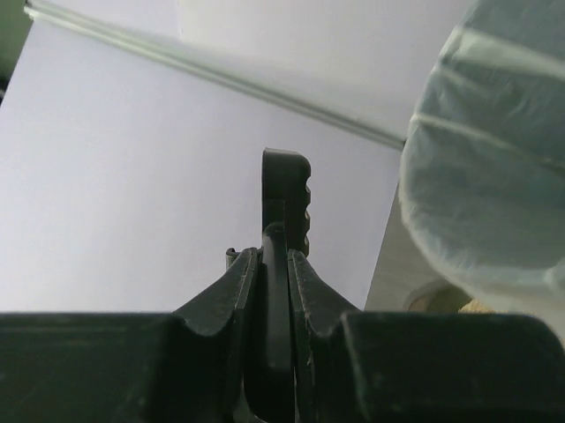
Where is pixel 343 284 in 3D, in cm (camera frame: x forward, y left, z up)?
(89.7, -17.1, -17.8)

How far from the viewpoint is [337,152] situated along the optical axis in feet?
2.958

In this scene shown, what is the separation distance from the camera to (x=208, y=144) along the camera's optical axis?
0.840 meters

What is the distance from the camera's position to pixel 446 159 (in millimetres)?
281

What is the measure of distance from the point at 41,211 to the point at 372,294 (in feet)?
2.557

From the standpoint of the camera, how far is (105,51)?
0.797 meters

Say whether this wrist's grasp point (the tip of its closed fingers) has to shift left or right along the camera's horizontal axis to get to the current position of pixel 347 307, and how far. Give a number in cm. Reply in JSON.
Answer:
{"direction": "right", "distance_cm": 1.9}

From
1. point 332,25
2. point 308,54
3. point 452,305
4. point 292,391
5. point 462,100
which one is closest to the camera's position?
point 292,391

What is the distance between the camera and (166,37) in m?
0.772

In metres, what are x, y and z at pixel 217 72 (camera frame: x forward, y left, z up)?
(0.828, 0.144, 0.343)

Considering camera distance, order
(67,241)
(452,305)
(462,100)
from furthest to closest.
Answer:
1. (67,241)
2. (452,305)
3. (462,100)

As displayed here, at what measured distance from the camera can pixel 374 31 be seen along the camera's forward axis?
1.800 feet

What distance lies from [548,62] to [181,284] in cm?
76.4

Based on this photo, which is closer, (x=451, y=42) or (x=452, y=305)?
(x=451, y=42)

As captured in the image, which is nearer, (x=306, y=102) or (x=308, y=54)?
(x=308, y=54)

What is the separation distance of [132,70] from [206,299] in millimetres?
867

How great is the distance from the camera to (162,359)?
0.117 feet

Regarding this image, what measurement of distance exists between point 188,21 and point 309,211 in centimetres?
49.8

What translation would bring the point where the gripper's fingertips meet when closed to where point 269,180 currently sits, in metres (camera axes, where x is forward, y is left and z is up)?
(0.036, 0.002, 0.037)

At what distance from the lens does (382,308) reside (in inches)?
29.91

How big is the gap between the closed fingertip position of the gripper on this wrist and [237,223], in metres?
0.708

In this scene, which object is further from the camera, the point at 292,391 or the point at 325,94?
the point at 325,94

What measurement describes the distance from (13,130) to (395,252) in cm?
89.3

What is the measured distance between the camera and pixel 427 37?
526 millimetres

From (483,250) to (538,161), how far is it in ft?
0.445

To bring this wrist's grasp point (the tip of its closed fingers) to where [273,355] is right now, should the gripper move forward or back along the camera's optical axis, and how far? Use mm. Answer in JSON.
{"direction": "back", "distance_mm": 62}

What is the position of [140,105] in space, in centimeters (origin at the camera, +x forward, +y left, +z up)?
(81.1, 32.2, 26.0)
